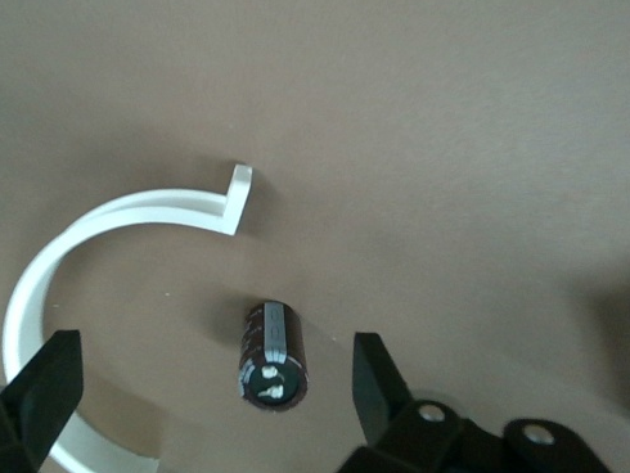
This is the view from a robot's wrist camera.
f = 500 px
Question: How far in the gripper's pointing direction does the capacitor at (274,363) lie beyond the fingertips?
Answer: About 3.4 cm, forward only.

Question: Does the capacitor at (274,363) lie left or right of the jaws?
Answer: For the capacitor at (274,363), it's right.

